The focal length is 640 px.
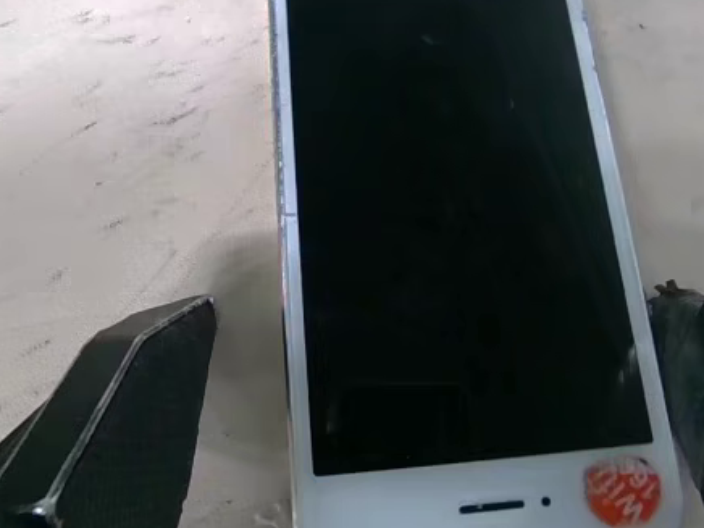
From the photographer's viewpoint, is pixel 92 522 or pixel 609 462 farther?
pixel 609 462

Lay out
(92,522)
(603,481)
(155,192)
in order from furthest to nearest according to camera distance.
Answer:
(155,192), (603,481), (92,522)

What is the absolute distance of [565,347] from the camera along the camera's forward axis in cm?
9.5

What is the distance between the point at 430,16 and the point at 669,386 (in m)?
0.073

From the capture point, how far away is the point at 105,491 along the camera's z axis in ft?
0.210

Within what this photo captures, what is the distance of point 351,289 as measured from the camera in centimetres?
9.9

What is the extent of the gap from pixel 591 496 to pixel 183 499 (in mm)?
59

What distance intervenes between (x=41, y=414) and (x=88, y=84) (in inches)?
2.84

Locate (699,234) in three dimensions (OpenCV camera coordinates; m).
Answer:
(0.057, -0.005, 0.103)

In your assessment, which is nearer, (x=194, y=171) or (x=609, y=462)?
(x=609, y=462)

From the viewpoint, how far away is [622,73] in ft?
0.367

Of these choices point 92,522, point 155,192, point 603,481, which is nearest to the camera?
point 92,522

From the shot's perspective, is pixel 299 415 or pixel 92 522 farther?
pixel 299 415

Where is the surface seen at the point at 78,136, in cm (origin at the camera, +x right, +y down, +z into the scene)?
(-4.9, -2.3, 11.5)

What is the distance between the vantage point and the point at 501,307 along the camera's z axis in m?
0.097

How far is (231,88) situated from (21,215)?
1.67 inches

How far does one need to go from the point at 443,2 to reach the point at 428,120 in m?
0.023

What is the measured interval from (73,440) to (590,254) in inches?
3.02

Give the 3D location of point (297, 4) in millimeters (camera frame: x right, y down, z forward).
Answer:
(-10, -47, 115)

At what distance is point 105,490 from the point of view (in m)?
0.064

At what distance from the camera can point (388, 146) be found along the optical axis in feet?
0.346

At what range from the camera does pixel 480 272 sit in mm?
98

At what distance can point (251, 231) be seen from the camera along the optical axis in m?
0.108
